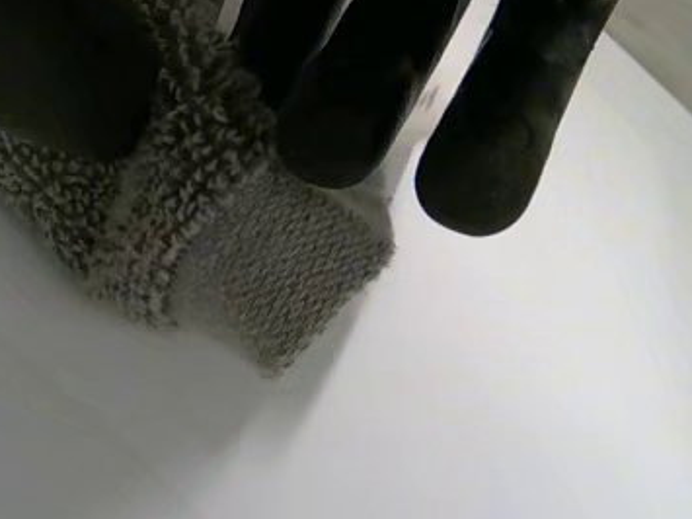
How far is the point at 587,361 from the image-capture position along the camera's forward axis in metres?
0.24

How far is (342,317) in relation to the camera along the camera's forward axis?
16.8cm

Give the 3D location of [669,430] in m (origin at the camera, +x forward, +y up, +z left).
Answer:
(0.251, -0.052, -0.097)

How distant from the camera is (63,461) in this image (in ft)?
0.35

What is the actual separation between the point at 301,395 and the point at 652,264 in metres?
0.23

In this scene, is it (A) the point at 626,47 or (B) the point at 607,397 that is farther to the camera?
(A) the point at 626,47

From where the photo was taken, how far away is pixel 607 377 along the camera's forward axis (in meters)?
0.24

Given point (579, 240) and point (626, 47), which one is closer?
point (579, 240)

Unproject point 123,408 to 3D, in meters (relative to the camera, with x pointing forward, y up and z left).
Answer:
(0.120, -0.024, 0.036)

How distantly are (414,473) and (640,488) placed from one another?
8.9 centimetres

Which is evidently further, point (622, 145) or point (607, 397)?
point (622, 145)

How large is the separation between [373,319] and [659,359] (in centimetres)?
14.5

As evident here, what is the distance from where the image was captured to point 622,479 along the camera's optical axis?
0.21 m

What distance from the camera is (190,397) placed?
0.427 ft

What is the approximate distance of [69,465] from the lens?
0.11m

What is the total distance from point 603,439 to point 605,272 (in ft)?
0.29

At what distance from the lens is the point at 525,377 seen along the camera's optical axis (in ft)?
0.68

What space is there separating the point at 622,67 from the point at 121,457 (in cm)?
50.4

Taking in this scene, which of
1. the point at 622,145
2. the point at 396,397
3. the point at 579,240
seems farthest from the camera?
the point at 622,145

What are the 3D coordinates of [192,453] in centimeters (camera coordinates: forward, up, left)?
(12.4, -3.2, 2.5)

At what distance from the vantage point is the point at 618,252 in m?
0.31

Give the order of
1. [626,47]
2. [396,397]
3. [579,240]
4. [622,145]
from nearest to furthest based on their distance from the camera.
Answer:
[396,397], [579,240], [622,145], [626,47]

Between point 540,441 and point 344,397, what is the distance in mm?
65
